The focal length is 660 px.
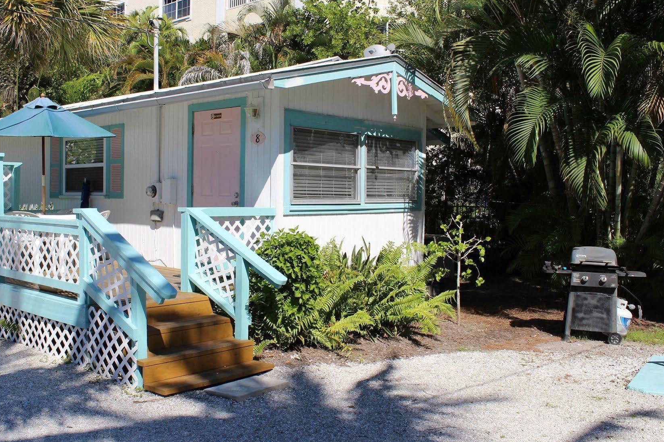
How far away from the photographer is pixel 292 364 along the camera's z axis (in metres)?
6.30

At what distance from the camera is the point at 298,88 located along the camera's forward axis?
7994mm

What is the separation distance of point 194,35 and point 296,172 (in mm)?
22630

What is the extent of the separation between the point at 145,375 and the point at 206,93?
3.49 m

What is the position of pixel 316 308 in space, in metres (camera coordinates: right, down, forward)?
(-0.16, 0.86, 6.52)

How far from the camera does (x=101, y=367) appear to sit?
18.8ft

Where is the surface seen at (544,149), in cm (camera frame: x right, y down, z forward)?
(313, -105, 979)

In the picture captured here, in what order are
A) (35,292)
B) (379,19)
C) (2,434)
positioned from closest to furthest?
(2,434) < (35,292) < (379,19)

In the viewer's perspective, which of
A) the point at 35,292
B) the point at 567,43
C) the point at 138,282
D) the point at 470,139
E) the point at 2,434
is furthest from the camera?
the point at 470,139

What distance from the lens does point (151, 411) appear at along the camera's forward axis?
484cm

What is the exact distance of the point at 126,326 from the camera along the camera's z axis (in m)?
5.42

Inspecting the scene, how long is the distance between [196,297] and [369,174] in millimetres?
3599

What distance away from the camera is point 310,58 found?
21.0 metres

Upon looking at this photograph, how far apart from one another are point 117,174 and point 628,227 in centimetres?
738

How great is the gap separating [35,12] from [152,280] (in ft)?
19.7

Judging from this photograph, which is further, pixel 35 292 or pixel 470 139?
pixel 470 139

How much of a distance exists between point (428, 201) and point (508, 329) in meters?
5.10

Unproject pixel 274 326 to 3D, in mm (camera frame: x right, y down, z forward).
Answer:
(-565, 1040, 6430)

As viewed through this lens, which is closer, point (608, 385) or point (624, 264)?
point (608, 385)

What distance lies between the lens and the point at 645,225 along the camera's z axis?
9.07 metres

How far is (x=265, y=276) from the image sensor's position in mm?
5941

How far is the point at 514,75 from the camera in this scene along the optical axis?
1068 centimetres

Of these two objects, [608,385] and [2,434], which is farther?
[608,385]
